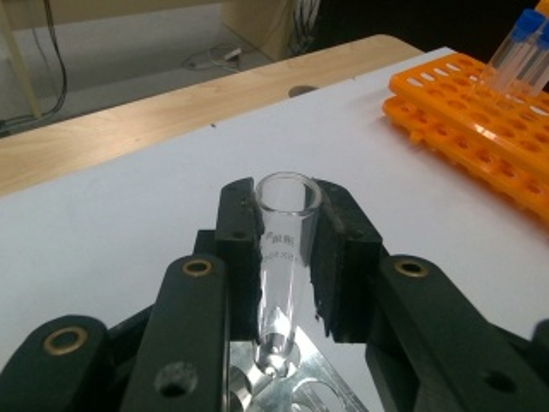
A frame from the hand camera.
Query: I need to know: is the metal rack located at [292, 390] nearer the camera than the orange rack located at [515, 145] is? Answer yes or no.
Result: Yes.
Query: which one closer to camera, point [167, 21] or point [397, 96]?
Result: Point [397, 96].
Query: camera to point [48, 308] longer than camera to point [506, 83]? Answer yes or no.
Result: No.
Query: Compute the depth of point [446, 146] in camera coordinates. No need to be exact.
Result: 350 mm.
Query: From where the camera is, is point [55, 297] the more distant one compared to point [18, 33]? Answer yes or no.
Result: No.
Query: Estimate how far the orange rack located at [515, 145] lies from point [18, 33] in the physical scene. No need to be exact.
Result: 1494 mm.
